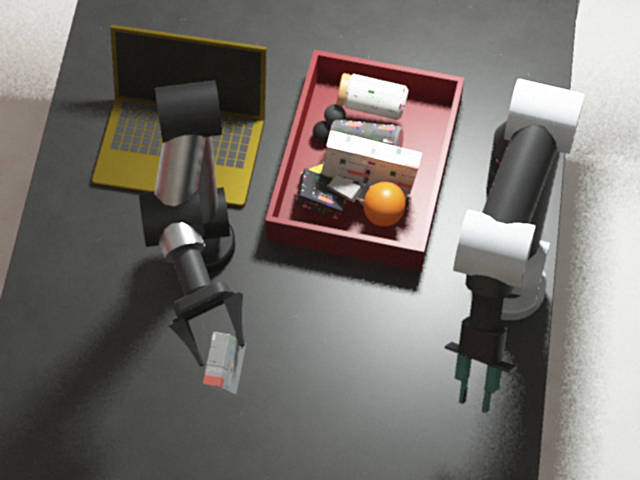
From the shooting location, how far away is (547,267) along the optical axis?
3367mm

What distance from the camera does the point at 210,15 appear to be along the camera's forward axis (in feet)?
12.02

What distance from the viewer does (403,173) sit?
3.35 meters

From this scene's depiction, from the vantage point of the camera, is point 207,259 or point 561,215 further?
point 561,215

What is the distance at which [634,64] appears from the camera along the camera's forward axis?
4458mm

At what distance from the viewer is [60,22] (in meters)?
4.53

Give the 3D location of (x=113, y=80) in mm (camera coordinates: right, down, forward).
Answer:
(-413, -319, 3583)

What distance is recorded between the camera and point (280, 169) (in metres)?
3.39

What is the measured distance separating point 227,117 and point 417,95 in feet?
1.25

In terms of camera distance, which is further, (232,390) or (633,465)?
(633,465)

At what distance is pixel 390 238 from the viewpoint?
3.40 meters

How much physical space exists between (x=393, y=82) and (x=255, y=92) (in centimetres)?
28.1

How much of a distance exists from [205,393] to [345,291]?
329 mm

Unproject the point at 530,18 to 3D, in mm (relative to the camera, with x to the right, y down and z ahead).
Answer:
(430, -452, 3660)

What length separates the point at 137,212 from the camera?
11.248ft

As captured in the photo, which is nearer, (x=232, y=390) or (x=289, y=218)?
(x=232, y=390)

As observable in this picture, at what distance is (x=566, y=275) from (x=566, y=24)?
0.73 metres
